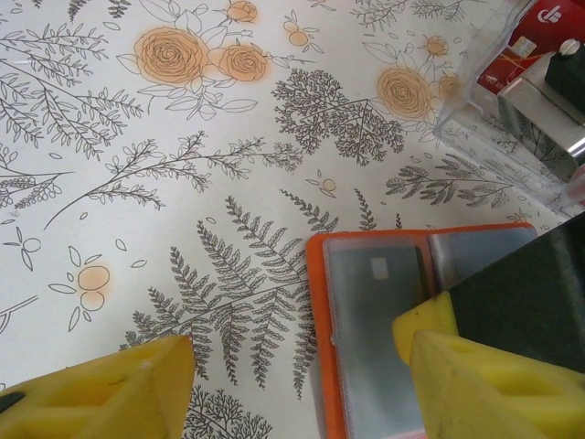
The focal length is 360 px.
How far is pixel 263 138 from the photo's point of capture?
200 millimetres

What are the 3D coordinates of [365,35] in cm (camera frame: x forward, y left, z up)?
(24.4, -4.8, 12.7)

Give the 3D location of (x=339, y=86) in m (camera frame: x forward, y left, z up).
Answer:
(0.225, -0.028, 0.084)

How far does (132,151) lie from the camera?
18.0 centimetres

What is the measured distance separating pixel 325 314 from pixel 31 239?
138mm

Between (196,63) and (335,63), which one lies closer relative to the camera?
(196,63)

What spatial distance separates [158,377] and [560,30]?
251 mm

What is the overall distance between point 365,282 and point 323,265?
2.3 cm

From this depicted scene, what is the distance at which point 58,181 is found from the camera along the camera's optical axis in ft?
0.549

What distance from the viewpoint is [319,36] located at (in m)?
0.234

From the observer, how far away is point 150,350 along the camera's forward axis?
0.268 feet

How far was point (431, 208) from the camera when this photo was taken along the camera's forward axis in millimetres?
213

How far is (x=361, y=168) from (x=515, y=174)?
112mm

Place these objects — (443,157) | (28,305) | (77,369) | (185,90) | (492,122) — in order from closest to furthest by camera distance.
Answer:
(77,369)
(28,305)
(185,90)
(443,157)
(492,122)

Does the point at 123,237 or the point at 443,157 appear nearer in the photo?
the point at 123,237

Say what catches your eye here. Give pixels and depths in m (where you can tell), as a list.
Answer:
- holder [320, 320]: 0.170 m
- clear plastic box [484, 119]

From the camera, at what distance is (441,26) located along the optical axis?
0.265 meters

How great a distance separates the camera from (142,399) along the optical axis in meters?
0.066
